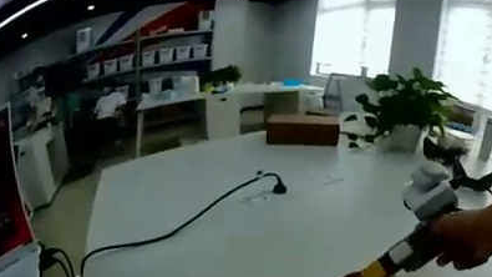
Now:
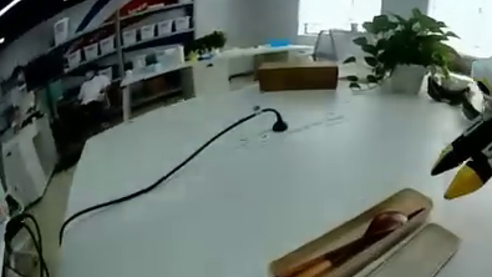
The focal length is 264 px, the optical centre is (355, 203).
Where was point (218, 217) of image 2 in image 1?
[221, 274]
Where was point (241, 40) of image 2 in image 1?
[255, 74]
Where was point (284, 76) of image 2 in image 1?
[289, 131]
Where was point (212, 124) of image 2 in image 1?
[220, 177]
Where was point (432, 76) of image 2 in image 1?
[429, 136]
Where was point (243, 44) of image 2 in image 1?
[257, 79]
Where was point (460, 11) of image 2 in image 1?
[466, 60]
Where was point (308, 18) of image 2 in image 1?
[320, 57]
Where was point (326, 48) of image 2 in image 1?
[335, 91]
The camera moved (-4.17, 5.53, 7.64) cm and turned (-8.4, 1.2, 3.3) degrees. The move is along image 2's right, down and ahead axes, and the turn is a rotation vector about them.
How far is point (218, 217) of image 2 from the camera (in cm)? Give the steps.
Same point in image 1: (221, 274)
Lens distortion: too large to triangulate
Depth by eye ≈ 33.3 cm
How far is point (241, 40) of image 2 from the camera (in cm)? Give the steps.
Same point in image 1: (255, 74)
Lens distortion: too large to triangulate
Depth by eye ≈ 455.8 cm
